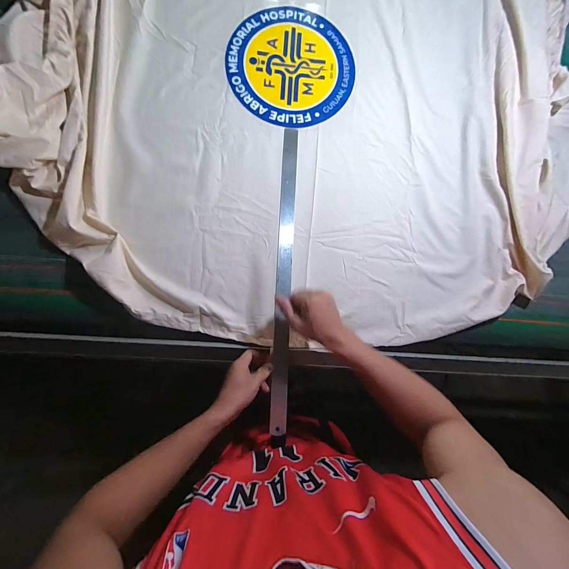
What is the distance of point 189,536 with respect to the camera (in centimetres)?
25.8

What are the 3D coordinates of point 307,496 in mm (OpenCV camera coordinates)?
(24, 223, 301)

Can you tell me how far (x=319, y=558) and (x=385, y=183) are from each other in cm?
63.8

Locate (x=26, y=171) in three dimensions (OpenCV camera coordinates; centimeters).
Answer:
(-48.5, -21.3, 53.7)

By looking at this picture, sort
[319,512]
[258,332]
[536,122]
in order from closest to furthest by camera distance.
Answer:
[319,512]
[258,332]
[536,122]

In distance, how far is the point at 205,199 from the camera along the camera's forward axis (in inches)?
23.82

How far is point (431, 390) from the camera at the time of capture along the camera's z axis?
443mm

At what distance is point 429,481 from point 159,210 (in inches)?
24.39

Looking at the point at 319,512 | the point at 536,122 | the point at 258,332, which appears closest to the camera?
the point at 319,512

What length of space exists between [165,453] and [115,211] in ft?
1.524

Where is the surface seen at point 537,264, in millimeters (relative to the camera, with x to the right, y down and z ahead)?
(522, -42, 590)

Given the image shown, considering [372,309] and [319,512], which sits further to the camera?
[372,309]

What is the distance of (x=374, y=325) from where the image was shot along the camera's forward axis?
60.5 centimetres

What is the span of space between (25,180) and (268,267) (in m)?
0.490

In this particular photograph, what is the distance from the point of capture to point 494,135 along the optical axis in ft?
2.184

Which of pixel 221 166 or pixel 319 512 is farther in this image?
pixel 221 166

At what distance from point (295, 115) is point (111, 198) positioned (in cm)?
43.6

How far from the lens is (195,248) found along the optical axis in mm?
592

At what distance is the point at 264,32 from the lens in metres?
0.660

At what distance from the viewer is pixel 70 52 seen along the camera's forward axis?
57.5cm

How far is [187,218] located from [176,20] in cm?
46.0

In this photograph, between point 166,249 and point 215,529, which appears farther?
point 166,249

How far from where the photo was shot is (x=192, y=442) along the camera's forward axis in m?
0.432
